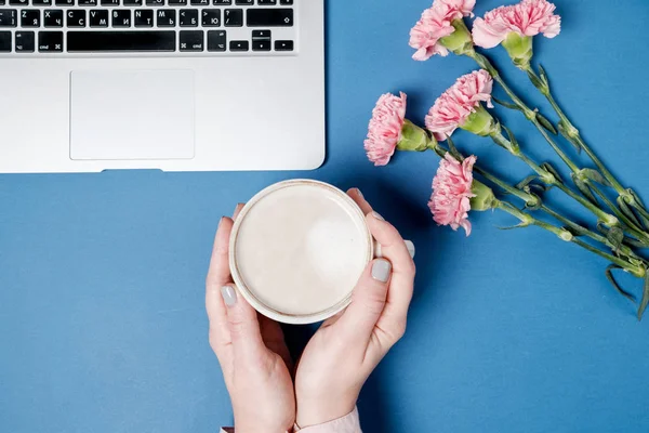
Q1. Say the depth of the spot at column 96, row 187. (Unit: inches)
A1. 32.9 in

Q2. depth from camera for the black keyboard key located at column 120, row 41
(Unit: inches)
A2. 31.7 in

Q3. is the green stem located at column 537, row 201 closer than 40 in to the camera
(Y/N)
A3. Y

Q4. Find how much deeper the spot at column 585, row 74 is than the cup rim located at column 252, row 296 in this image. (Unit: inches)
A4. 4.4 in

